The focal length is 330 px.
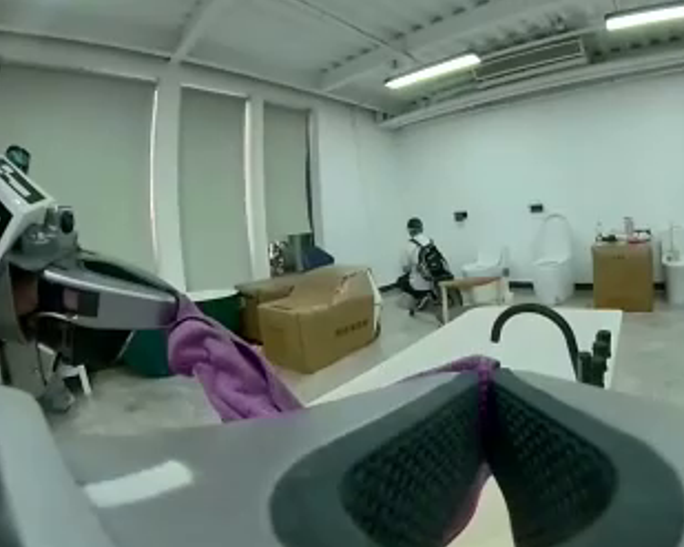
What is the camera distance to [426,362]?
1212 mm

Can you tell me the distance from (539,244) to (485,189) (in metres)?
1.130

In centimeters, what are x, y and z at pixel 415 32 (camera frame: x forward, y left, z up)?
(282.6, -56.2, 241.9)

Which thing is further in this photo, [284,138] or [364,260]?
[364,260]

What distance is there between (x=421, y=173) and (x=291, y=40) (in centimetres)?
276.4

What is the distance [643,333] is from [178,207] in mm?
4451

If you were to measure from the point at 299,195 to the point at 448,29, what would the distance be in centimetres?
275.7

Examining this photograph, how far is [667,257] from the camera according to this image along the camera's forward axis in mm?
2298

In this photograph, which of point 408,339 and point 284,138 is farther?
point 284,138

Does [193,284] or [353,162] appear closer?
[193,284]

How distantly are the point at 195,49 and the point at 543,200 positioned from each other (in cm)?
433.3

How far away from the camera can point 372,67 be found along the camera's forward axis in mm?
3345

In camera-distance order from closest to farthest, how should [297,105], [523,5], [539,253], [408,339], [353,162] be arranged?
[523,5]
[408,339]
[539,253]
[297,105]
[353,162]

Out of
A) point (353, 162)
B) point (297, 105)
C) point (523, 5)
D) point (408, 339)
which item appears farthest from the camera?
point (353, 162)

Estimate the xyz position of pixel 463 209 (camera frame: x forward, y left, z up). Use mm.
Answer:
(4566, -1710, 909)

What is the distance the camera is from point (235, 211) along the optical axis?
13.150ft

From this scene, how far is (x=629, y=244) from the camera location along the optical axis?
7.907 ft

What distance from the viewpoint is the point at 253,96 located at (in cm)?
384.8

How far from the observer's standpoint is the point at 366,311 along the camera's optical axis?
3089mm

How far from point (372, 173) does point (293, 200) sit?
4.469 ft

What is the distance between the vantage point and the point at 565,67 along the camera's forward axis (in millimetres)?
2632

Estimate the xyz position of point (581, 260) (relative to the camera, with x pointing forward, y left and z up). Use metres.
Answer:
(3.384, -2.849, 0.065)

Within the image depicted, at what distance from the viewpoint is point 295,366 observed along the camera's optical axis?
9.226 feet
